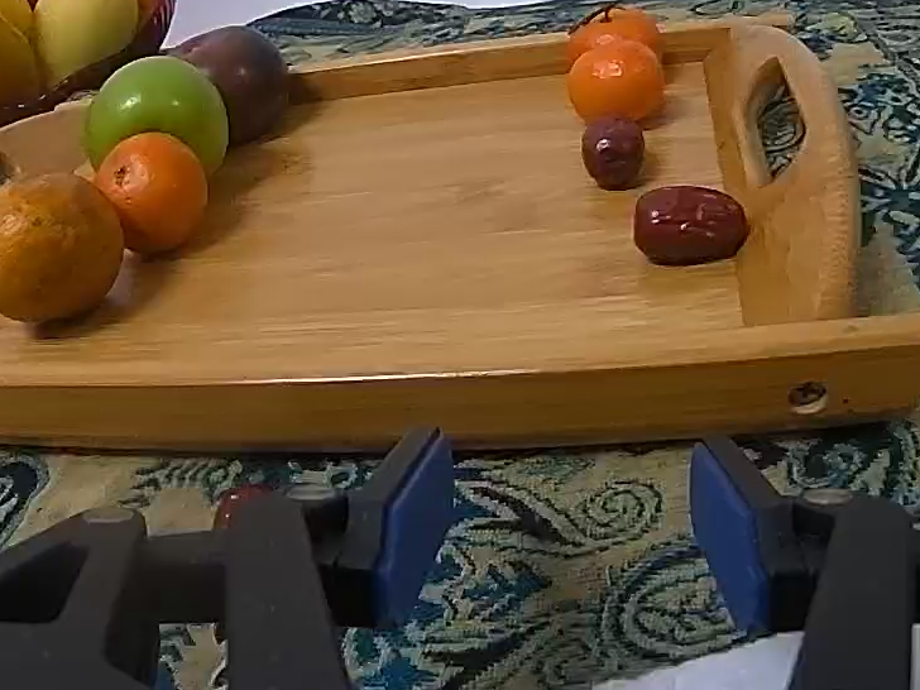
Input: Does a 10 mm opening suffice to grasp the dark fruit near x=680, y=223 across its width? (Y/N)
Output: N.
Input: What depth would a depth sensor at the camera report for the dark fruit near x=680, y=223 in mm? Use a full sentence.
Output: The image puts the dark fruit near x=680, y=223 at a depth of 254 mm.
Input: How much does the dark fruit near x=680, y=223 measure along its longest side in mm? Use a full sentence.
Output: The span of the dark fruit near x=680, y=223 along its longest direction is 31 mm.
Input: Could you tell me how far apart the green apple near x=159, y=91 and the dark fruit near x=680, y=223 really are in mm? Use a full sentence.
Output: The green apple near x=159, y=91 and the dark fruit near x=680, y=223 sit about 201 mm from each other.
